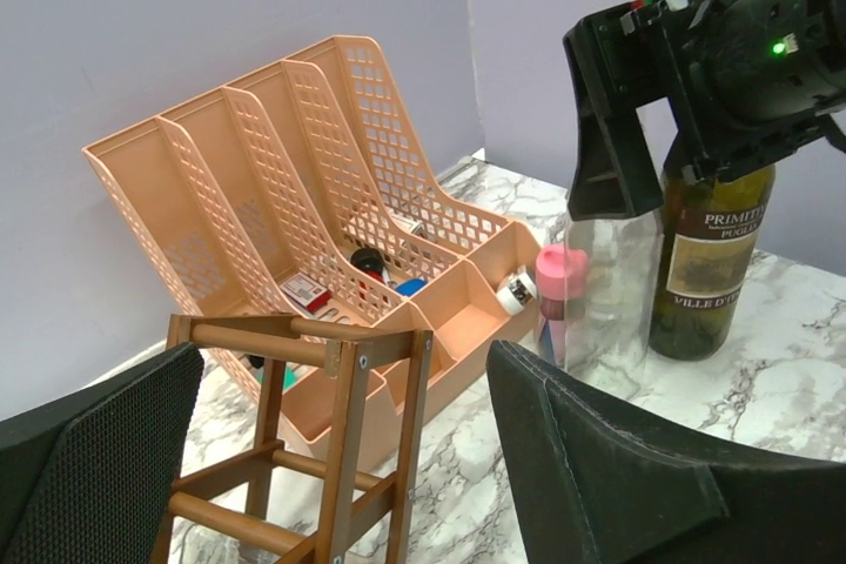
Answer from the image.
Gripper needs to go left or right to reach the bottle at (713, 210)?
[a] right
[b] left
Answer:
[a]
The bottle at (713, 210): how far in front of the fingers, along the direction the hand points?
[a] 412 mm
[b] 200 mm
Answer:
[b]
